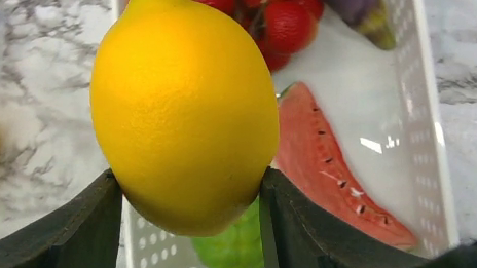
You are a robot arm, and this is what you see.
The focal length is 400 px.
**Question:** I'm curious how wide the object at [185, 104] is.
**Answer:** About 0.063 meters.

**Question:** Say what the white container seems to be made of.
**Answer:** It seems to be made of plastic.

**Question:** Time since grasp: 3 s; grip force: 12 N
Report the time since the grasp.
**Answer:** 3 s

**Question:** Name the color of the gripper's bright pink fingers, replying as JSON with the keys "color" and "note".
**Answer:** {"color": "black", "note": "The gripper's fingers are black, not bright pink."}

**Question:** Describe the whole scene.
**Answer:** A gripper holds a smooth yellow-orange object above a white container with holes in its sides. Inside the container are a red wedge that looks like a watermelon slice, some round red items, something green and something dark purple. The container rests on a pale, marble-patterned surface.

